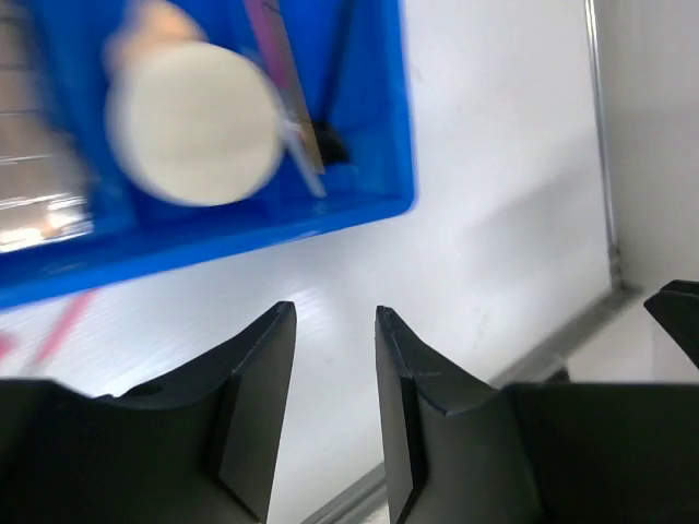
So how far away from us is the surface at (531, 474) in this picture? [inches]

Estimated at 1.2 inches.

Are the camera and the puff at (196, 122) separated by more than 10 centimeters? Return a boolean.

True

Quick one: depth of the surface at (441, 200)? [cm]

It's roughly 40.3 centimeters from the lens.

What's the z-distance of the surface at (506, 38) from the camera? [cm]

The surface at (506, 38) sits about 40.4 centimeters away.

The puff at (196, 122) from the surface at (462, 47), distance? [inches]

Around 10.4 inches, point to point.

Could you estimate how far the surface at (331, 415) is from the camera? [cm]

It's roughly 38.9 centimeters from the lens.

